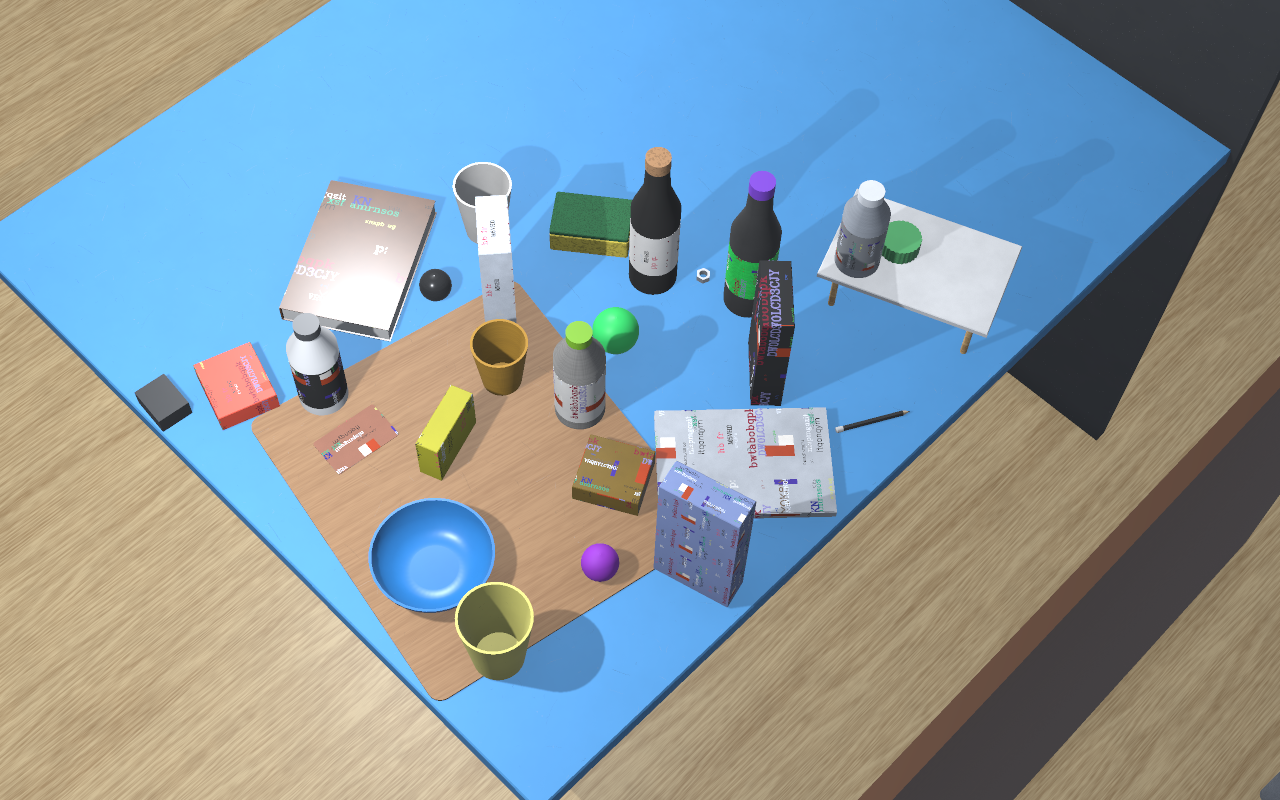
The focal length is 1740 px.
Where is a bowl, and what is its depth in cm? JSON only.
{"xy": [431, 554], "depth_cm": 196.2}
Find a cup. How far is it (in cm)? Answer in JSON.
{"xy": [495, 628], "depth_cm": 190.8}
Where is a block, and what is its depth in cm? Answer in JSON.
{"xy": [163, 402], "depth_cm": 203.7}
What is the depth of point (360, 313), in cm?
210.5
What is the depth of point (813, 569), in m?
2.807
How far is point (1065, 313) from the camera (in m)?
2.178
